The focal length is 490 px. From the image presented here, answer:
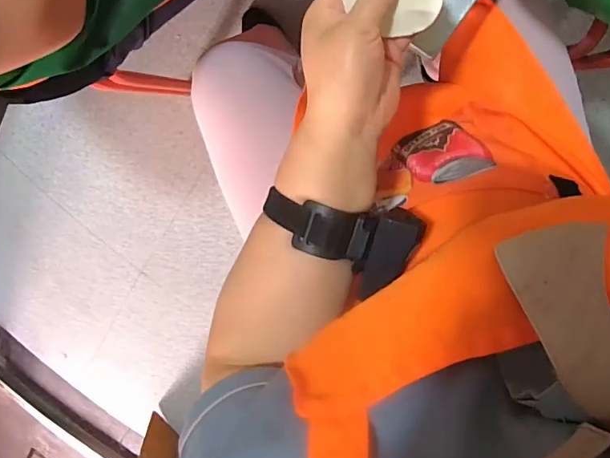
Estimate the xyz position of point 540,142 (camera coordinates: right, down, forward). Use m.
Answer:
(0.248, -0.084, 0.469)

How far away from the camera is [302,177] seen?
0.336 meters

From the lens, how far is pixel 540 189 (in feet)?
1.375

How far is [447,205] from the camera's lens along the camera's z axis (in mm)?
418

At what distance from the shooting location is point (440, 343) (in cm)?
23.5

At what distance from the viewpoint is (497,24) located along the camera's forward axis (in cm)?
48.6

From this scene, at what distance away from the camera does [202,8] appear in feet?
3.323

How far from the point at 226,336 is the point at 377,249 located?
12.8 cm

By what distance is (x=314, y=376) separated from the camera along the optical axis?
0.254 meters

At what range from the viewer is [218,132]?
0.603 m

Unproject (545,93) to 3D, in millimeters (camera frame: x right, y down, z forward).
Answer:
(264, -141, 479)

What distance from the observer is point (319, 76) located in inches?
12.35

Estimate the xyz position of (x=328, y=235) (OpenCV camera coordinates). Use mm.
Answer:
(16, 4, 337)
